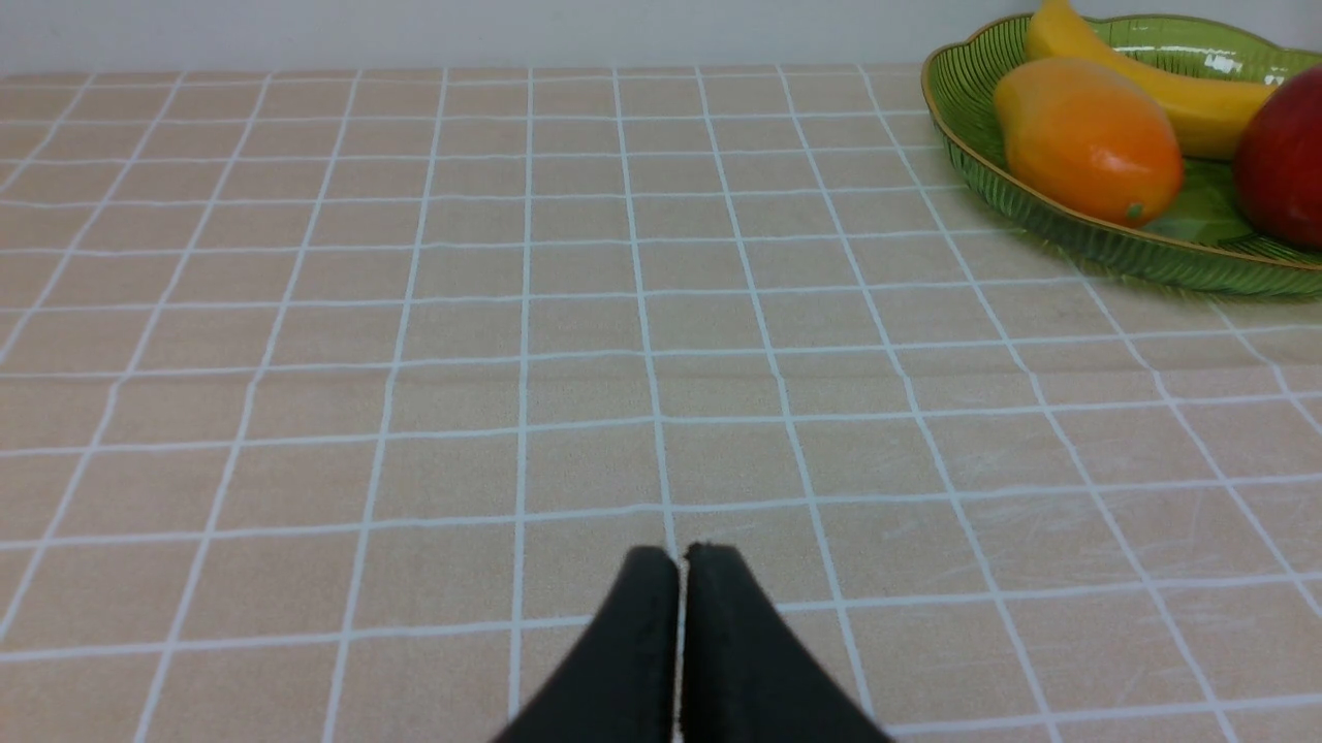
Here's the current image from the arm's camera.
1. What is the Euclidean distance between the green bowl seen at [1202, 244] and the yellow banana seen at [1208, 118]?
approximately 73 mm
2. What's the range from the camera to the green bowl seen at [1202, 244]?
approximately 435 mm
